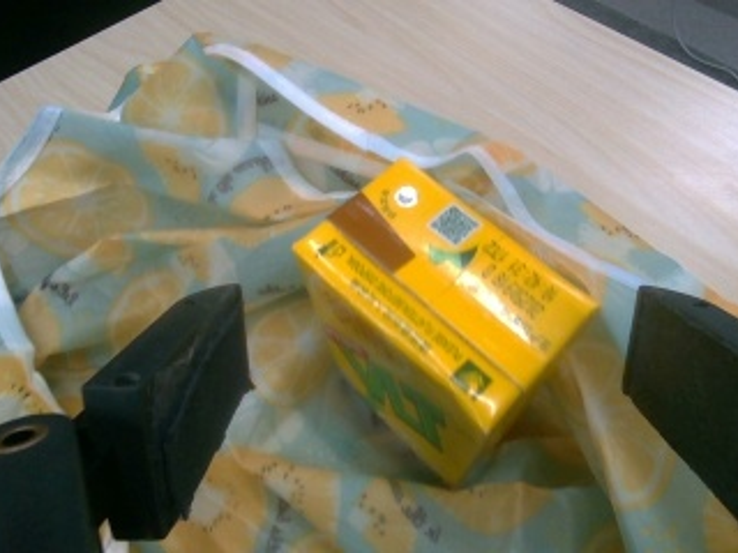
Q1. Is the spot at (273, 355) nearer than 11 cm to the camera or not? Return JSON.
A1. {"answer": false}

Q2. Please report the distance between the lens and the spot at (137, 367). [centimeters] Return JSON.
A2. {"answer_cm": 7}

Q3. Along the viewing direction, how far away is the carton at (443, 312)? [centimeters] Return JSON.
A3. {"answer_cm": 11}

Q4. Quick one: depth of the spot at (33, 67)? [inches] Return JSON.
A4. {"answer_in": 13}

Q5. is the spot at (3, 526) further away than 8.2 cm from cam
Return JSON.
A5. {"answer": false}

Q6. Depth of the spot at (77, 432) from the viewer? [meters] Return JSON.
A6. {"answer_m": 0.06}

